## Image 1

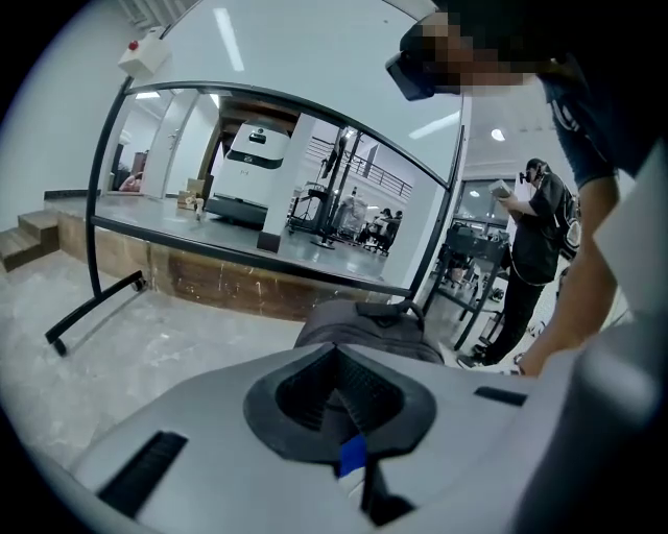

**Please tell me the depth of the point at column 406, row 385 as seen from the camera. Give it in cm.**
~5.7 cm

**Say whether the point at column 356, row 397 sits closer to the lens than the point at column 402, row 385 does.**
no

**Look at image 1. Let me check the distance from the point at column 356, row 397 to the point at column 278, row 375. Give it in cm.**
~5.3 cm

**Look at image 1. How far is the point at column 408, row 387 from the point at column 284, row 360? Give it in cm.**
~6.4 cm

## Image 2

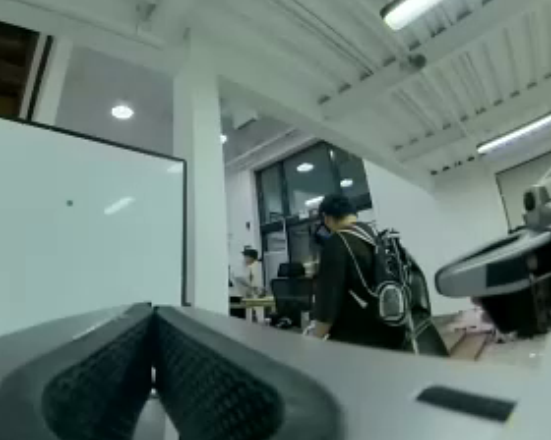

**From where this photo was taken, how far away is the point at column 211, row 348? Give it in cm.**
~8.2 cm

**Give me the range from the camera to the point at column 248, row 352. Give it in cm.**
~8.1 cm

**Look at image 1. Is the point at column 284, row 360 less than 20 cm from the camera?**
yes

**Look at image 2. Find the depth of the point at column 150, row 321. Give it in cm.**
~9.7 cm

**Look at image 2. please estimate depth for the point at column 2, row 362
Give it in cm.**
~5.1 cm

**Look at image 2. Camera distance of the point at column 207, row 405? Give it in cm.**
~8.4 cm

